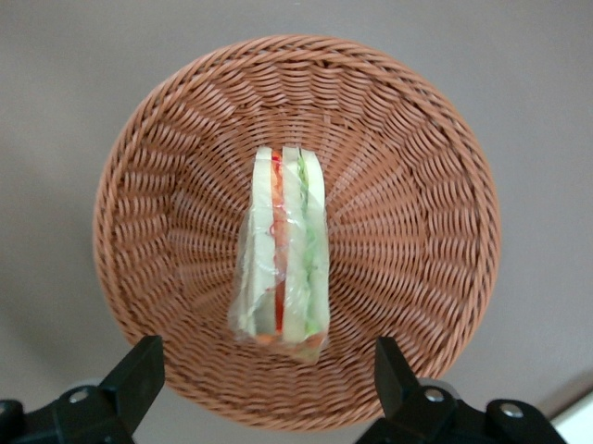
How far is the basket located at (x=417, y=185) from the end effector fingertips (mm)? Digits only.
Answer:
186
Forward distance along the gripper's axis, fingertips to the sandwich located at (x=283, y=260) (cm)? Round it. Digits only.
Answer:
5
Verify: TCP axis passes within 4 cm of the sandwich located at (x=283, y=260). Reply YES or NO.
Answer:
YES.
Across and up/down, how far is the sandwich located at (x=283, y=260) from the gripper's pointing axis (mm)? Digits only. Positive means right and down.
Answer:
(3, -26)
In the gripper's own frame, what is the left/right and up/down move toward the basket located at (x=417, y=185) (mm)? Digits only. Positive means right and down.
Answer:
(108, -64)
